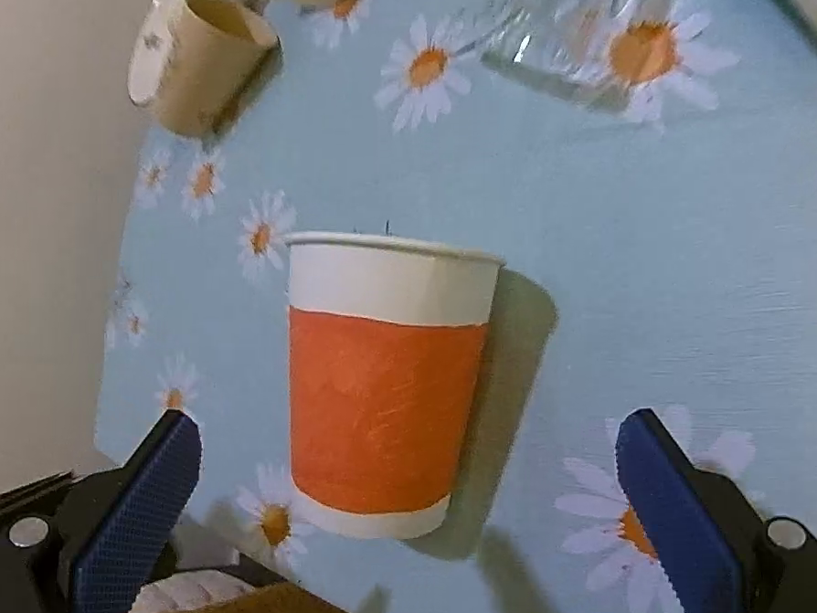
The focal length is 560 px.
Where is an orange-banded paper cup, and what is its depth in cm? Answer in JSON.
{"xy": [387, 319], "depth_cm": 15.4}
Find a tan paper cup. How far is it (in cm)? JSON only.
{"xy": [218, 39], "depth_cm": 31.5}
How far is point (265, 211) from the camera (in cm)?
31.6
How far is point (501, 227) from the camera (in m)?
0.21
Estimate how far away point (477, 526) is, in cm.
18.3
